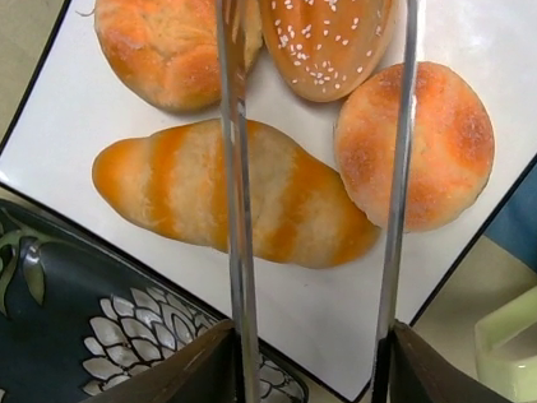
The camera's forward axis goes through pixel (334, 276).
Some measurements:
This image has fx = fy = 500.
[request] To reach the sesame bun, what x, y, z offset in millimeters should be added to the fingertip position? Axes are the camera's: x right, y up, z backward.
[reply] [4, 107, -26]
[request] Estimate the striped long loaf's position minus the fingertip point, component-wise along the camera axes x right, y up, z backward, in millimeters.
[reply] [-52, 54, -59]
